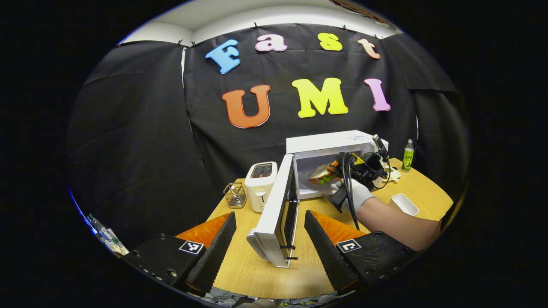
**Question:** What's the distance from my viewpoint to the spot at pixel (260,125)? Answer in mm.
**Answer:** 814mm

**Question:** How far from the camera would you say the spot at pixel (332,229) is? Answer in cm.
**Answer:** 9.6cm

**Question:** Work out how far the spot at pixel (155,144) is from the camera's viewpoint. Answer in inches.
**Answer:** 20.9in

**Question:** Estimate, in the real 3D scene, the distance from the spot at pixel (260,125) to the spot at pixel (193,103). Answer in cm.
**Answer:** 48.6cm

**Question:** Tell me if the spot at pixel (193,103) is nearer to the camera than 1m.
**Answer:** yes

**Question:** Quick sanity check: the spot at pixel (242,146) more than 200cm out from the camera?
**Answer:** no

